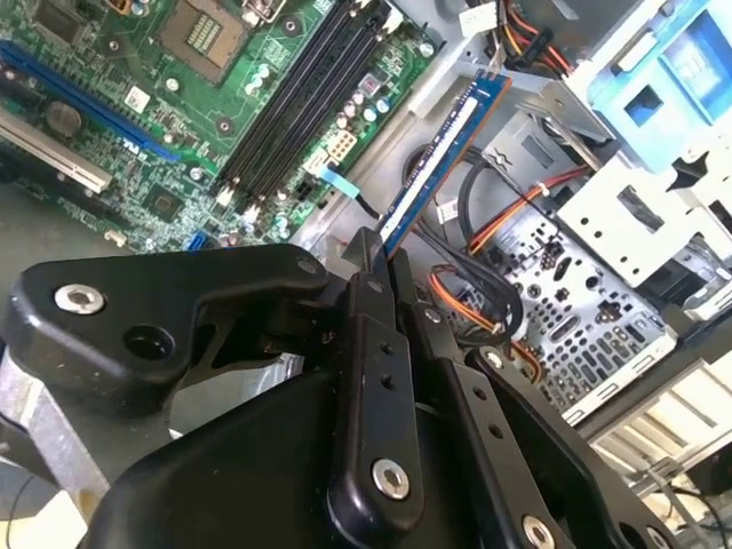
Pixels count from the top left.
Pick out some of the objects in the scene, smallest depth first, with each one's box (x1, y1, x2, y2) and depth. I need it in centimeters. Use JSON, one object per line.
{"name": "light blue plastic bracket", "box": [588, 0, 732, 173], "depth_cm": 15.9}
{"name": "orange and black cable", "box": [504, 0, 572, 73], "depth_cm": 26.5}
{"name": "green computer motherboard", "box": [0, 0, 435, 253], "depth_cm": 29.3}
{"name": "orange and black cable", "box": [469, 166, 587, 255], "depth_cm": 30.4}
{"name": "orange and black cable", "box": [429, 265, 543, 383], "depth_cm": 33.4}

